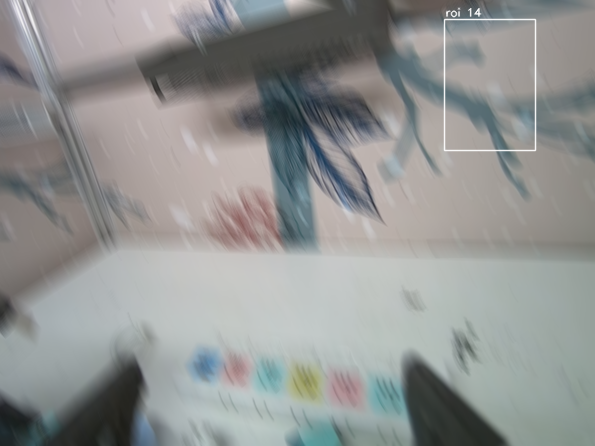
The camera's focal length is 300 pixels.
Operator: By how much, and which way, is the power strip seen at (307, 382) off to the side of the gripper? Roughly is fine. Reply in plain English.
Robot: 4 centimeters right to line up with the power strip seen at (307, 382).
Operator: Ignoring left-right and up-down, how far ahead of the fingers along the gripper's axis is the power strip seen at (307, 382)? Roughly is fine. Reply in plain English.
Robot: The power strip seen at (307, 382) is 14 centimeters ahead.
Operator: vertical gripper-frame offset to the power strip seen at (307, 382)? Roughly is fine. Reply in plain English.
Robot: You need 22 centimeters down.
